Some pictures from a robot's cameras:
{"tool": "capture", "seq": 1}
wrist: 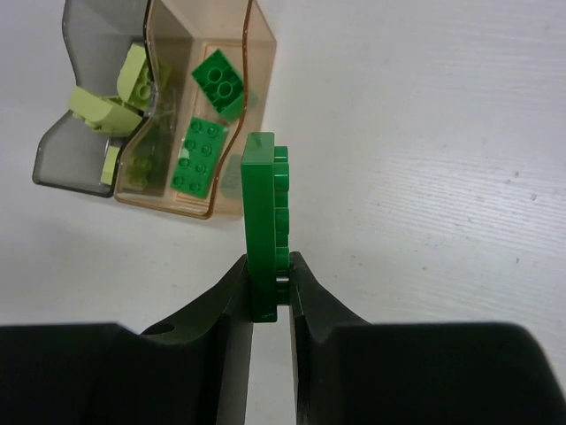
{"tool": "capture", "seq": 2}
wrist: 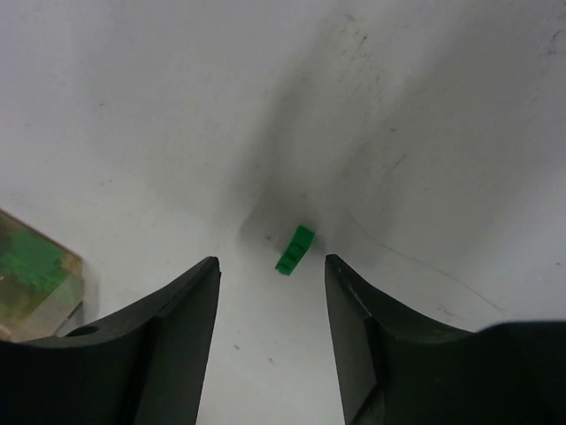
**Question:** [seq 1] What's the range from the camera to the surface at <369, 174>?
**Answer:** approx. 264 mm

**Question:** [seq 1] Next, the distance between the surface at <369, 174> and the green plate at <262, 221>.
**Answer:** approx. 174 mm

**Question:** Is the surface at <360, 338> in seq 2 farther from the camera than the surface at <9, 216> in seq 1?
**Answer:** no

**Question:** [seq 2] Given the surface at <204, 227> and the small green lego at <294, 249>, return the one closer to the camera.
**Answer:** the small green lego at <294, 249>

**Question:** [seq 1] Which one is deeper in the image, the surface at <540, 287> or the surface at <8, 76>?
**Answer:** the surface at <8, 76>

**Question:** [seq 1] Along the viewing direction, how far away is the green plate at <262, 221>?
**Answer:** approx. 108 mm

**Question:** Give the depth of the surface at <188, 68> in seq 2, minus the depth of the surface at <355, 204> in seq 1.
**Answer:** -146 mm

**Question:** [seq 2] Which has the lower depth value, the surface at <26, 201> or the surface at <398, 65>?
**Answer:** the surface at <398, 65>

